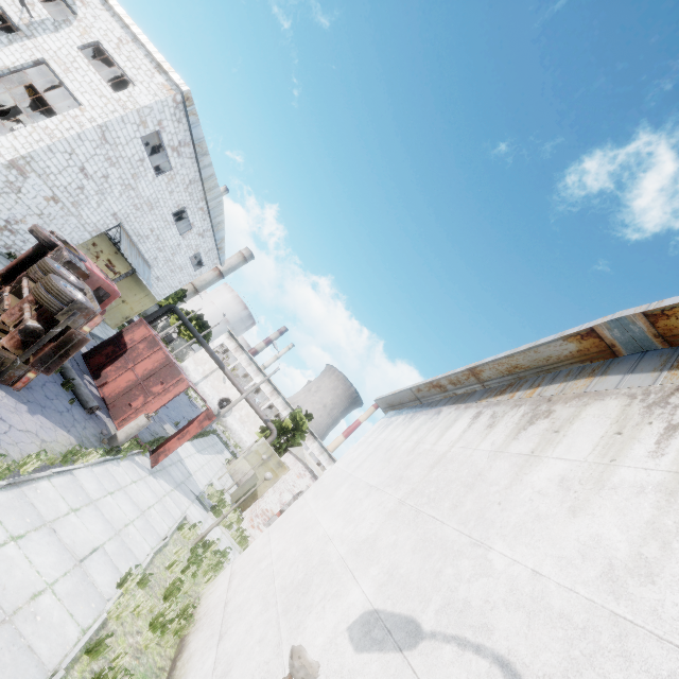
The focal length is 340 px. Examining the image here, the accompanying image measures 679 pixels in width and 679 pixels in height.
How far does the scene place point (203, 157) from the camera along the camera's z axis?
66.7 feet

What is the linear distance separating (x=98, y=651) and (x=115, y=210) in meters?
20.8

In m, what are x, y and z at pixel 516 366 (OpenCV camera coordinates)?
(3.46, 0.53, 6.64)

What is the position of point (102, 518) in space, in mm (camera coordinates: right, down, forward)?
(-5920, 4463, 8477)

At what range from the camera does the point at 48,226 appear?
1744cm

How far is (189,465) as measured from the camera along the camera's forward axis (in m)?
19.4

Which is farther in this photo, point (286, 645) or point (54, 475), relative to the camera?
point (54, 475)

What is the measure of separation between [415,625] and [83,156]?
68.7 feet

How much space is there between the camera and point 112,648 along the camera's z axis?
237 inches

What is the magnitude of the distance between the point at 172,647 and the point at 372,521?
220 inches

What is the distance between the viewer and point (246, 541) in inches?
691

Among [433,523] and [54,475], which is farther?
[54,475]

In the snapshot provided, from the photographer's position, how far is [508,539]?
3645 millimetres

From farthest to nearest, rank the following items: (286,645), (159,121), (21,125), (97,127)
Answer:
(21,125) → (159,121) → (97,127) → (286,645)

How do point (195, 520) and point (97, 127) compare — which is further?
point (97, 127)

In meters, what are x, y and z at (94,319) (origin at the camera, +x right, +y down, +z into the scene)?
(-6.72, -0.54, 9.34)

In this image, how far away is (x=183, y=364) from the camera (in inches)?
2037

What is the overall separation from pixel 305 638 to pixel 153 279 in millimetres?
29179

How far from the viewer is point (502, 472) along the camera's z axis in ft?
15.4

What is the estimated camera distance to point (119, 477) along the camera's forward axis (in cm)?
1080

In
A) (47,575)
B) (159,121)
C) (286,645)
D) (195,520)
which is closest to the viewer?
(286,645)

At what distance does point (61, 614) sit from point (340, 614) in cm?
478

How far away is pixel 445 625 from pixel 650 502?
2188mm
